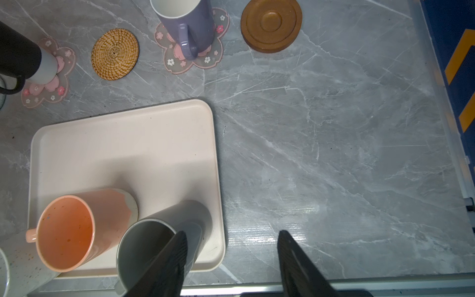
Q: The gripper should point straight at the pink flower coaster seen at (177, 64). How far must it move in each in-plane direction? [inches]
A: 4.0 inches left, 2.8 inches up
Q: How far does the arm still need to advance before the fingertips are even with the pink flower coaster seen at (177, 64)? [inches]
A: 11.7 inches
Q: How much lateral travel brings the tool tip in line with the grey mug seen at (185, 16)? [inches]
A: 2.5 inches left
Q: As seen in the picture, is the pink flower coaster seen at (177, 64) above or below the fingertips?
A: Above
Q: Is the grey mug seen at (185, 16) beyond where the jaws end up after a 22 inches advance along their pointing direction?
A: No
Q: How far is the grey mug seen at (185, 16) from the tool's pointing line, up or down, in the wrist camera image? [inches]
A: 5.2 inches up
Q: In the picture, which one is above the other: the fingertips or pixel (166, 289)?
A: The fingertips
